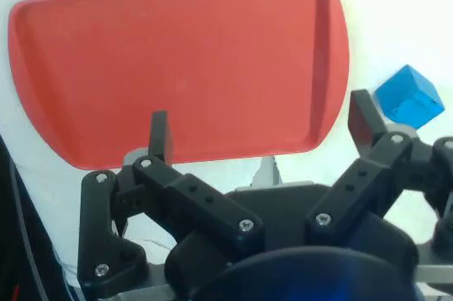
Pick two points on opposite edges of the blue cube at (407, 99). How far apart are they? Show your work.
True span ≈ 6.9 cm
Edge pixels: (390, 78), (427, 122)
Span in pixels = √((427 - 390)² + (122 - 78)²) = 57 px
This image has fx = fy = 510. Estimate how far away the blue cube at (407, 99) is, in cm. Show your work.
Depth = focal length × true span / span in pixels = 510 × 6.9 / 57 = 61.7 cm
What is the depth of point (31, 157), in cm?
74.4
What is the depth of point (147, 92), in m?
0.651
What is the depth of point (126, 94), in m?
0.653
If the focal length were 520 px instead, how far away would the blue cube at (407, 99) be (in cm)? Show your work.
Depth = focal length × true span / span in pixels = 520 × 6.9 / 57 = 62.9 cm
